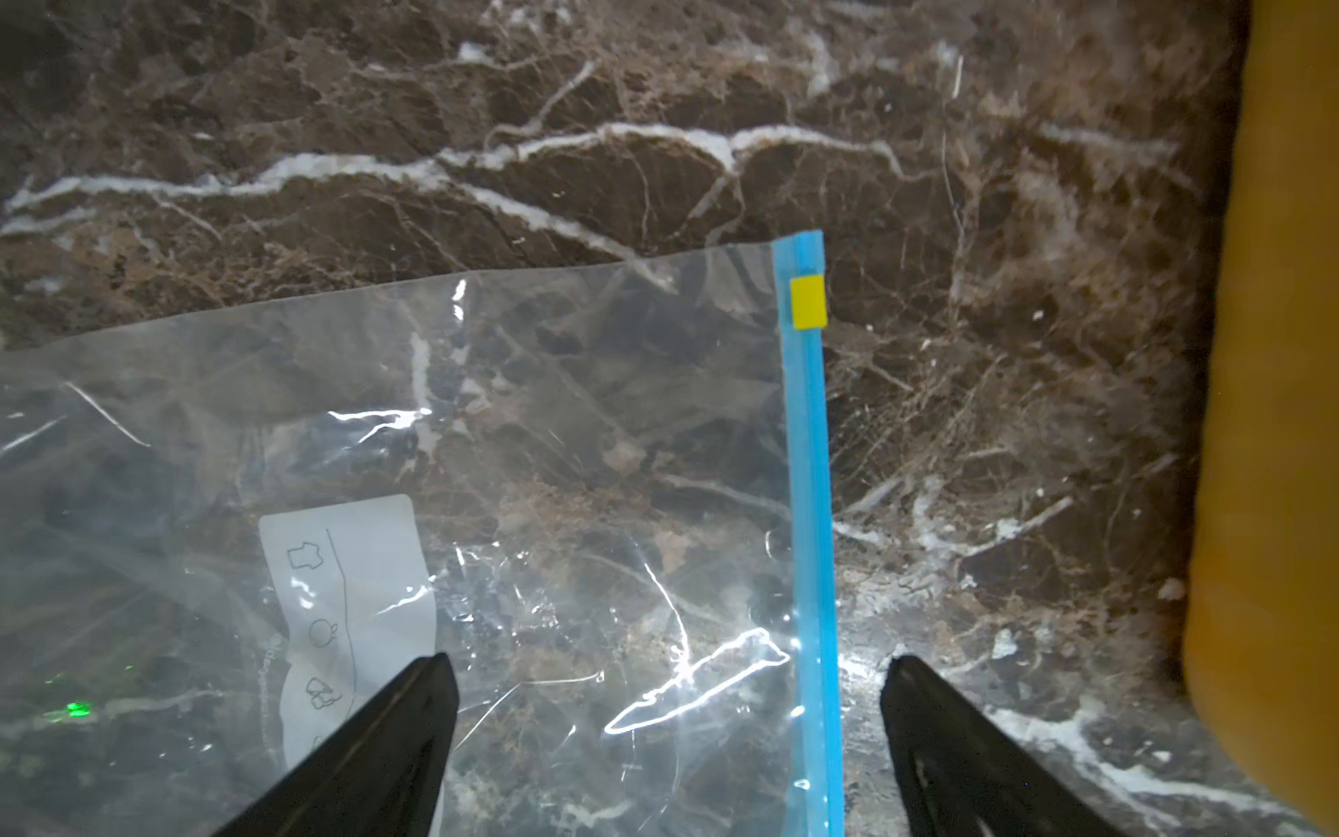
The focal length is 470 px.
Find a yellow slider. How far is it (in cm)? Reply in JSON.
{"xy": [807, 300], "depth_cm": 13.3}
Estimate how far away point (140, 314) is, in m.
0.160
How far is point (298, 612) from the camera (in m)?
0.166
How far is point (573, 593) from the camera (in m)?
0.166
